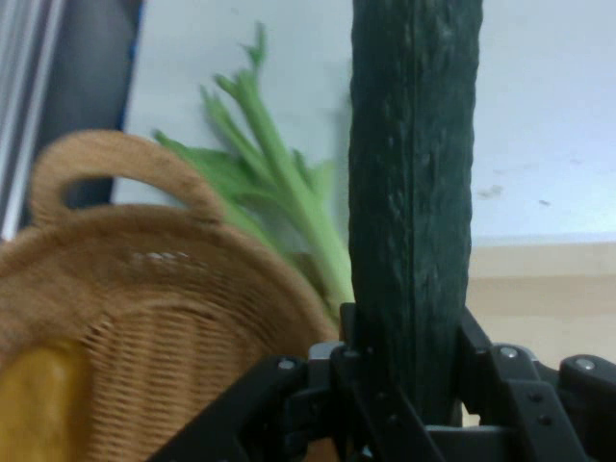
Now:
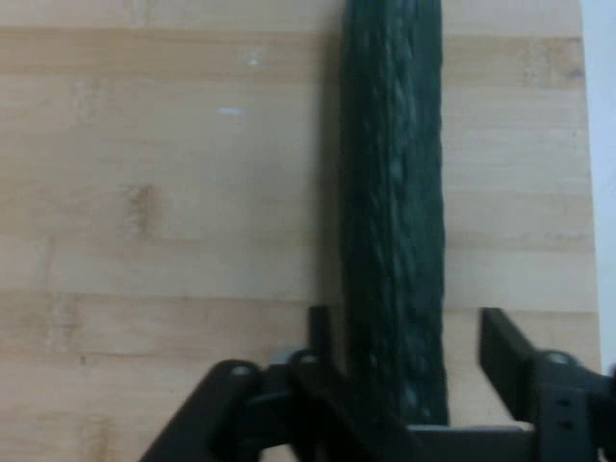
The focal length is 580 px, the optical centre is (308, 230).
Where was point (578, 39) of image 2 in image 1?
out of view
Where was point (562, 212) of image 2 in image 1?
out of view
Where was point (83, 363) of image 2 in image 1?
out of view
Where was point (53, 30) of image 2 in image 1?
[533, 278]
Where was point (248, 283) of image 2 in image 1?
out of view
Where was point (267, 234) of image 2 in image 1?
out of view
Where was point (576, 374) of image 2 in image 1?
on the gripper
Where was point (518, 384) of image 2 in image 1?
on the gripper
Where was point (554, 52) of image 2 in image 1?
out of view
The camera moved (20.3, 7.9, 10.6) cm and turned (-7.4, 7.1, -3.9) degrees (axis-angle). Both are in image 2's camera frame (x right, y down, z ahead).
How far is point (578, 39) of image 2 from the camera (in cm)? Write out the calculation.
Same point in image 1: out of view, so can't triangulate
Depth ≈ 25.2 cm
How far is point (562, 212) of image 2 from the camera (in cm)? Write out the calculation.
Same point in image 1: out of view, so can't triangulate
Depth ≈ 24.0 cm
